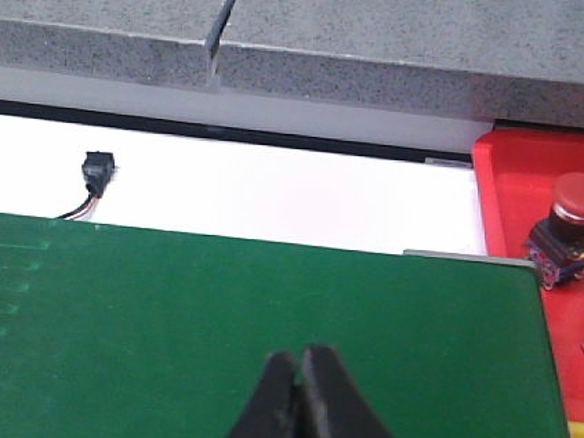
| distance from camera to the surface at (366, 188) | 536mm |
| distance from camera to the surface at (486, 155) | 525mm |
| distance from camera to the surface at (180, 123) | 576mm |
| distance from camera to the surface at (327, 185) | 536mm |
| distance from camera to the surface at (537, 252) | 456mm |
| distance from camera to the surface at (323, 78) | 508mm |
